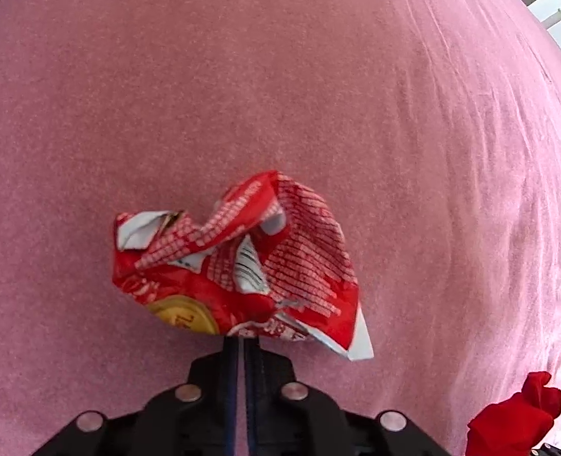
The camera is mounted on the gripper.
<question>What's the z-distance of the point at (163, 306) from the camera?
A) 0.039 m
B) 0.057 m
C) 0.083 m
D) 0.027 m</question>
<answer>C</answer>
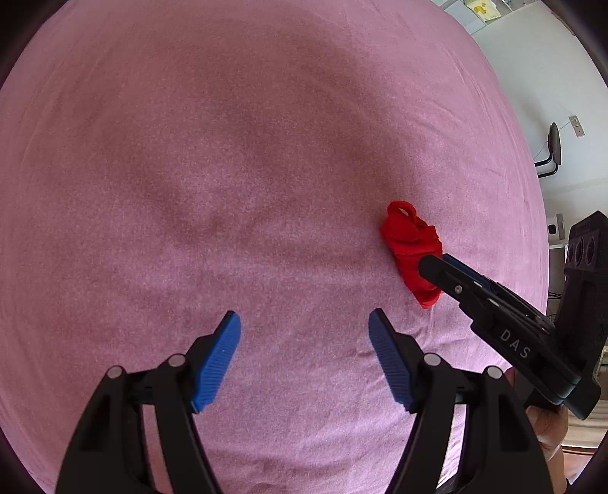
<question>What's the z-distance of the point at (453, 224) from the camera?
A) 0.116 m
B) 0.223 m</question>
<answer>B</answer>
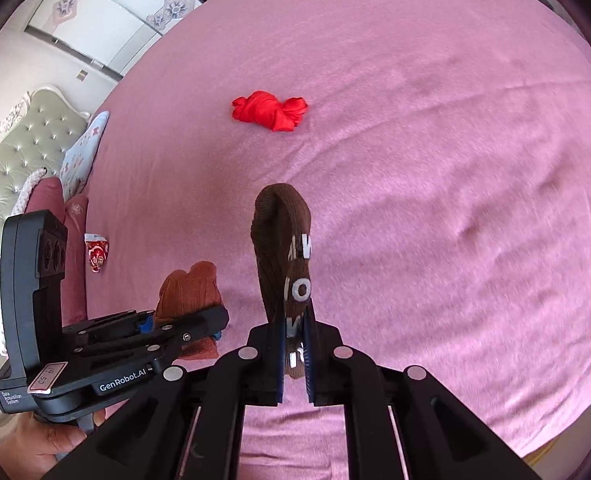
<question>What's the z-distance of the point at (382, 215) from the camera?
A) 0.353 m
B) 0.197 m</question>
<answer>B</answer>
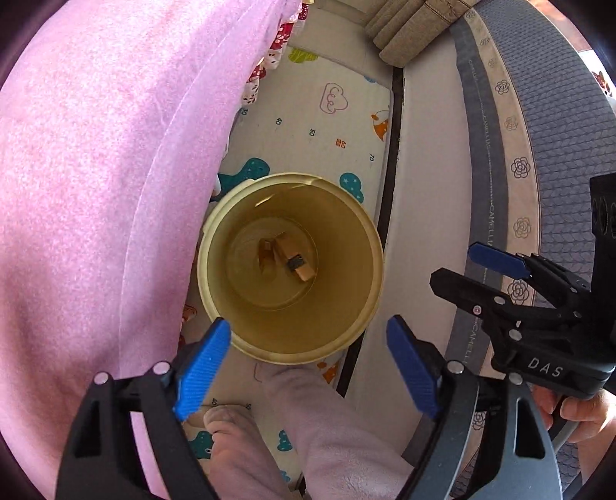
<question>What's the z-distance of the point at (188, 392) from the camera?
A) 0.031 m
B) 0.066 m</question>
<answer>B</answer>
